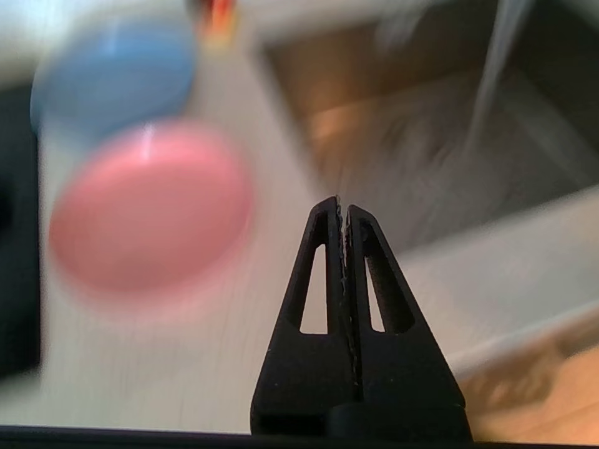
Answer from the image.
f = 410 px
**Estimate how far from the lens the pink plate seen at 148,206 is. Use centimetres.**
43 cm

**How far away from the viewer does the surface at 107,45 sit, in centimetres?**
58 cm

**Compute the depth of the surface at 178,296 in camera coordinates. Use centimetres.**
37 cm

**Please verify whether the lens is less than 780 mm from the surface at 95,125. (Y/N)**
Y

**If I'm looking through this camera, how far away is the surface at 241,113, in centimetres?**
50 cm

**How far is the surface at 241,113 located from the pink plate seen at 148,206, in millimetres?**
163 mm

